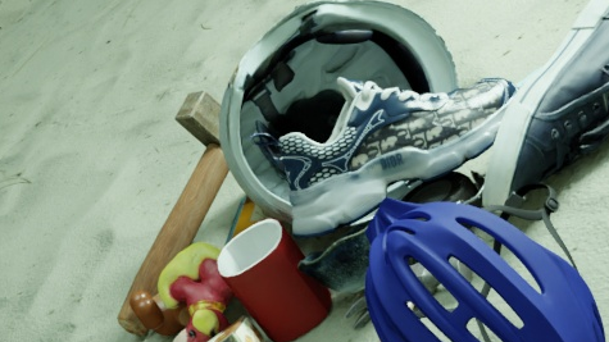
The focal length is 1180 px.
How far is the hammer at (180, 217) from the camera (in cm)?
143.0
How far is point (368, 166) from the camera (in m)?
1.120
